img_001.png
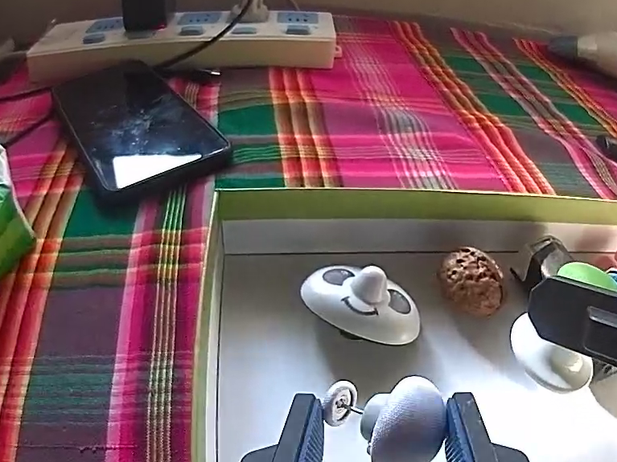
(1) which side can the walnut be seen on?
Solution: right
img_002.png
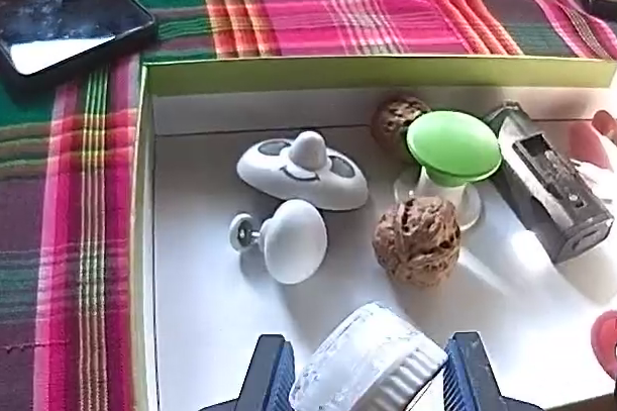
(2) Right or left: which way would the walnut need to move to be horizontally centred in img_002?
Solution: left
